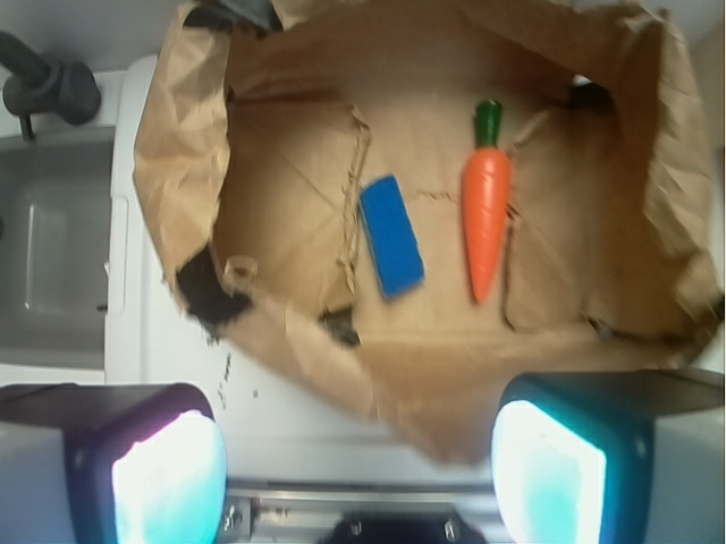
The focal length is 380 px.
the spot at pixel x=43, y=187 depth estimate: 12.8 inches.
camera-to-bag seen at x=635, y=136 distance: 7.4 inches.
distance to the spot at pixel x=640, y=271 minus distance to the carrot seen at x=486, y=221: -1.6 inches.
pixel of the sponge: x=391, y=236
